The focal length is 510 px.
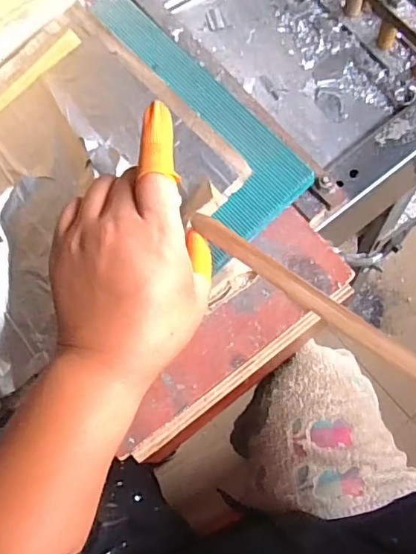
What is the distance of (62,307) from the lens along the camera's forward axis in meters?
0.292

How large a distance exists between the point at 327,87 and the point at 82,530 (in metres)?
0.438

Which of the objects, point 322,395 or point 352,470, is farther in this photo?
point 322,395

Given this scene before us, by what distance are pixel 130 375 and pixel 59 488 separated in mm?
70

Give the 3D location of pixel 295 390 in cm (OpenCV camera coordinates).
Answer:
(9.0, 11.9, 49.4)

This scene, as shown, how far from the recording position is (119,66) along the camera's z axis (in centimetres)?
41.8

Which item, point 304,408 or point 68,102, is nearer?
point 68,102

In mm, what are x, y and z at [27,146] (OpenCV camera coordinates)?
(-134, -93, 421)

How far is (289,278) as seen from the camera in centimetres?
31.7

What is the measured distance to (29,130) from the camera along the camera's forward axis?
1.394 feet

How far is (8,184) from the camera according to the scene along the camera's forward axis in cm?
41.5

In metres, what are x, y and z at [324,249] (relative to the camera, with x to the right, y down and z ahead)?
(0.099, -0.019, 0.416)

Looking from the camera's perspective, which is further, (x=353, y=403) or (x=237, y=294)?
(x=353, y=403)

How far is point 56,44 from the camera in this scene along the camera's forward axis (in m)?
0.439

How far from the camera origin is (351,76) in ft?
1.670

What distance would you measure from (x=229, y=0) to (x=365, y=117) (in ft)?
0.616

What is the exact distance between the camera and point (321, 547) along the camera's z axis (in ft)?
1.167

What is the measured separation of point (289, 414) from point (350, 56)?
0.356 m

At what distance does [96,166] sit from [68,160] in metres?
0.025

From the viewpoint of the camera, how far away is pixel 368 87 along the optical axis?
19.84 inches

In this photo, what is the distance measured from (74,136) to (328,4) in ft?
1.003
